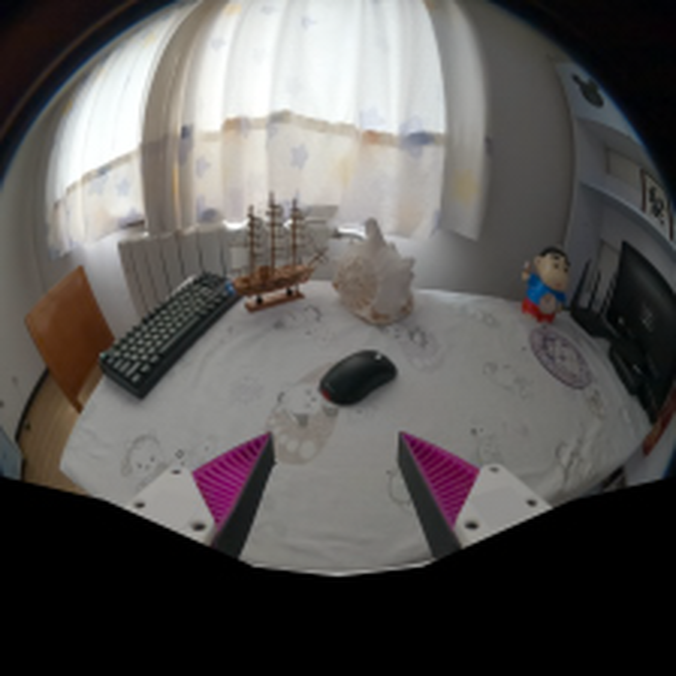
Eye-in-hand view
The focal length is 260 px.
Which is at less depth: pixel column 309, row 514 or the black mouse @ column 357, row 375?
Pixel column 309, row 514
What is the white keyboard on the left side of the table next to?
The keyboard is black; it's next to the model ship.
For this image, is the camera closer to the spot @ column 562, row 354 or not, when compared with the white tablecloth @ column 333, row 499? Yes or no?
No
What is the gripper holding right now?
Nothing, it is empty.
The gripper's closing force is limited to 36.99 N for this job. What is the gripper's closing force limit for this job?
36.99 N
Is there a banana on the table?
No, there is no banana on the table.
